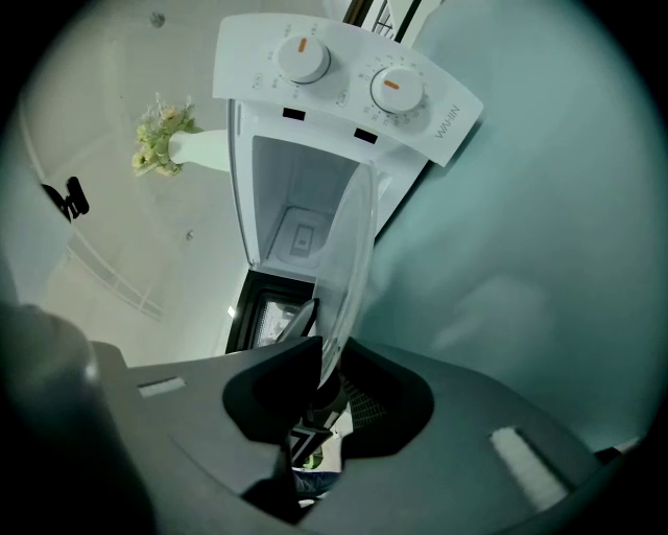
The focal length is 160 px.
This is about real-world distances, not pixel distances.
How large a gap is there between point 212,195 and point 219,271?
1.699 metres

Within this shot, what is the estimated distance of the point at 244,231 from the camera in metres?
0.267

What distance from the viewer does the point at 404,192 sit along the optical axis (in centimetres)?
19.9

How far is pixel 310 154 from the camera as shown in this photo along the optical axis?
15.00 inches

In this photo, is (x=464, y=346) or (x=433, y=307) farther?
(x=433, y=307)

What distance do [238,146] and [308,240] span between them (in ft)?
1.107

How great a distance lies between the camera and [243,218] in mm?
243

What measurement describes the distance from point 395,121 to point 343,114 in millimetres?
45

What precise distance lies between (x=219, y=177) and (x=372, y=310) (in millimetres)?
4218

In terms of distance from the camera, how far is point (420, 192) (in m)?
0.198

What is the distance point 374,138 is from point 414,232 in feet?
0.418

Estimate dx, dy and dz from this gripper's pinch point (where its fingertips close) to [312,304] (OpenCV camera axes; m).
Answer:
(-0.021, 0.002, 0.086)

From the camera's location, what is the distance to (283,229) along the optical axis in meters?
0.446

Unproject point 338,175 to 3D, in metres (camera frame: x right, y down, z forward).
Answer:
(0.010, -0.248, 0.424)

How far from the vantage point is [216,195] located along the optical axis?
9.723 ft

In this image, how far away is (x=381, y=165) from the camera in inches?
6.75

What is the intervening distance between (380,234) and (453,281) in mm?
188

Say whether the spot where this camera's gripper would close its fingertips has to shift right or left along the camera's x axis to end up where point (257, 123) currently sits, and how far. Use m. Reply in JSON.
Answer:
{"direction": "left", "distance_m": 0.080}

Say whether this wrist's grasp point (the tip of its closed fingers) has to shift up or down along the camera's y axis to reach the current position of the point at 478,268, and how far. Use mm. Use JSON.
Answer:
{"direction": "up", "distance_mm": 47}

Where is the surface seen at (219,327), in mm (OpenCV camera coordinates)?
(-2281, 1322, 2573)

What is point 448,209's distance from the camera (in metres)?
0.145

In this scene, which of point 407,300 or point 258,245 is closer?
point 407,300

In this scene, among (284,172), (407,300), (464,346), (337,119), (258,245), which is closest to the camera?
(464,346)

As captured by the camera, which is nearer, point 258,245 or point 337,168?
point 258,245

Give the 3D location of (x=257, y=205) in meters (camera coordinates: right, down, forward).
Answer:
(-0.126, -0.090, 0.233)

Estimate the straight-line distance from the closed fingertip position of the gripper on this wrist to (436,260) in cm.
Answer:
13.4

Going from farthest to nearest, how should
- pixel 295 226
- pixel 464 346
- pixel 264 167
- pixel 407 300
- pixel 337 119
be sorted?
pixel 295 226, pixel 264 167, pixel 407 300, pixel 337 119, pixel 464 346
